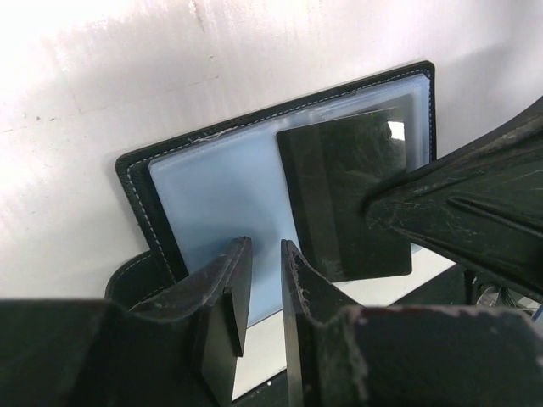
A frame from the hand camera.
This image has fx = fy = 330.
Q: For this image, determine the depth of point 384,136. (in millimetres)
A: It's about 154 mm away.
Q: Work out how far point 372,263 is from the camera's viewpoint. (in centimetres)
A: Looks like 17.6 cm.
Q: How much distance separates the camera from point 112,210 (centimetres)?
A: 12.6 cm from the camera.
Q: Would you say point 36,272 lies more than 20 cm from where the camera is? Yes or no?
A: No
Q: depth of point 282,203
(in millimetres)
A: It's about 153 mm away.
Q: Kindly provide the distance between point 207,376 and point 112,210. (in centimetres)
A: ~8.4 cm
